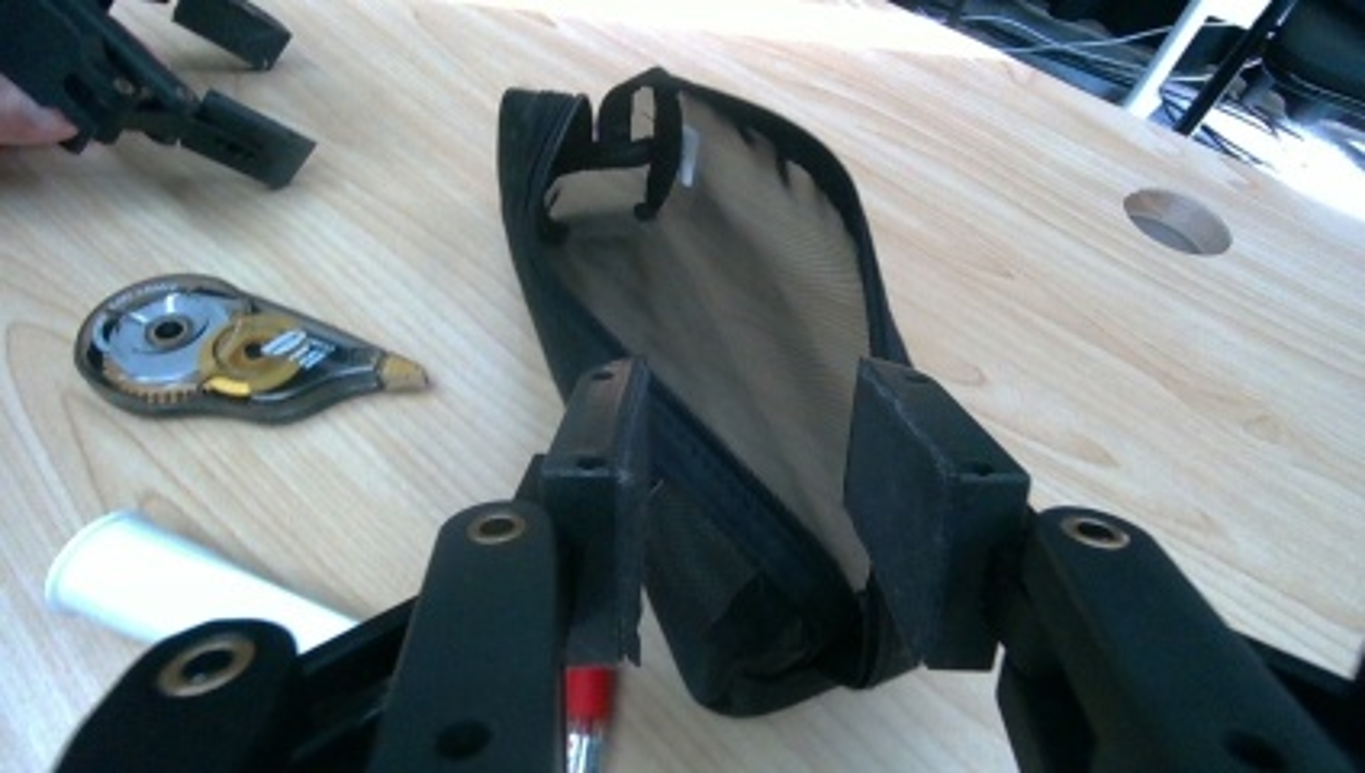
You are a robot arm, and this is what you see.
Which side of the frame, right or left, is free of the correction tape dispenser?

right

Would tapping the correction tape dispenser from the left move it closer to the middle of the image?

yes

